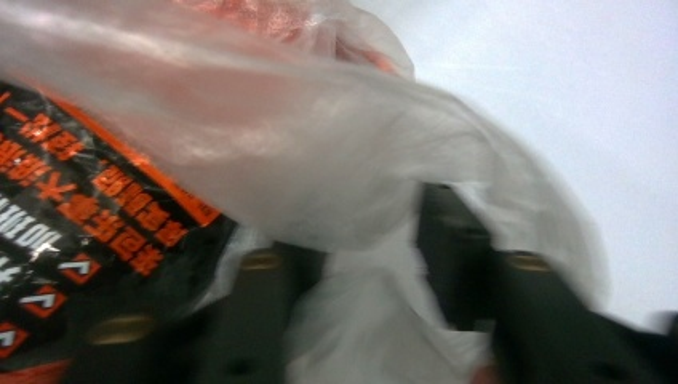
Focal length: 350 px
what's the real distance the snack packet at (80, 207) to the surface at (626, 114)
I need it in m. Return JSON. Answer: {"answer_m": 0.264}
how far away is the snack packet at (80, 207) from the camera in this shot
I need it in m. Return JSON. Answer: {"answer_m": 0.083}
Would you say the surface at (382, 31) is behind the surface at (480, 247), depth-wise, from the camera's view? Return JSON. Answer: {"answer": true}
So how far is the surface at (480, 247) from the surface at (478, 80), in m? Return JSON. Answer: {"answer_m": 0.155}
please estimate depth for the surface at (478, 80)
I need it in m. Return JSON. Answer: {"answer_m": 0.200}
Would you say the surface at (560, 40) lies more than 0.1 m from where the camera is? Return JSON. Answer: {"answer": true}
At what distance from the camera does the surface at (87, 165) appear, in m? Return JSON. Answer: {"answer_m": 0.086}
